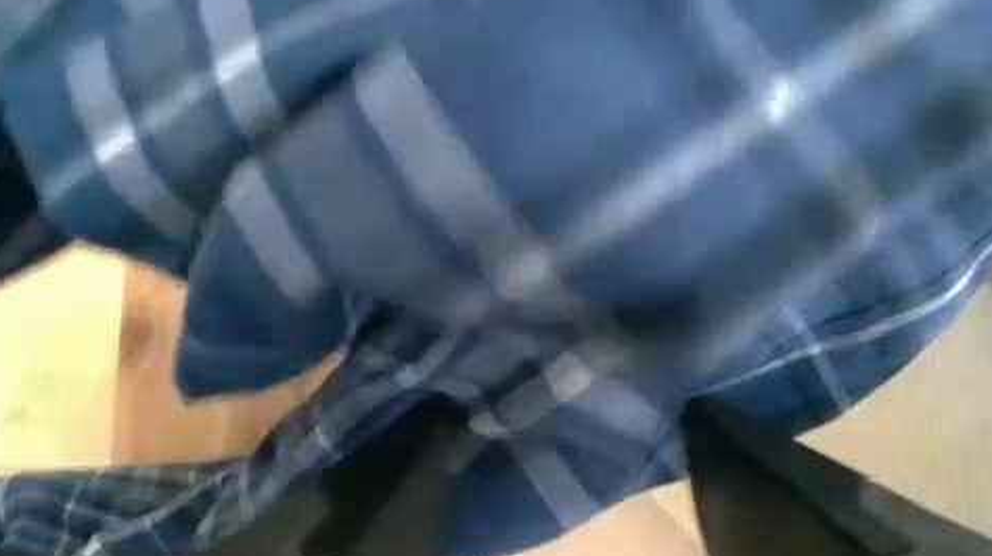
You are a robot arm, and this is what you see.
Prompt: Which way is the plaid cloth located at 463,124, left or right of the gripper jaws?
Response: Left.

